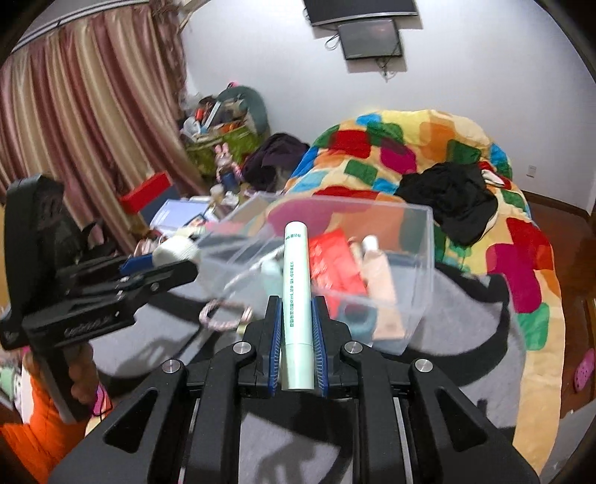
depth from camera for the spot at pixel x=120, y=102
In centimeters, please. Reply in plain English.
The spot at pixel x=120, y=102 is at a depth of 115.3 centimeters.
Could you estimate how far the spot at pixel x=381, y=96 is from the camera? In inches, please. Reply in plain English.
In camera coordinates, the spot at pixel x=381, y=96 has a depth of 49.9 inches.
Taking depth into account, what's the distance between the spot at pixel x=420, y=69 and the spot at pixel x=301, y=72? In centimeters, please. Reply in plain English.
The distance separating the spot at pixel x=420, y=69 and the spot at pixel x=301, y=72 is roughly 87.6 centimeters.
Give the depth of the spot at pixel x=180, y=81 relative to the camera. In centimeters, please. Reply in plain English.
Seen from the camera, the spot at pixel x=180, y=81 lies at a depth of 156.3 centimeters.
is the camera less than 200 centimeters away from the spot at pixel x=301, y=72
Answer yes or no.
Yes
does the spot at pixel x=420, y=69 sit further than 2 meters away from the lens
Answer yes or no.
No
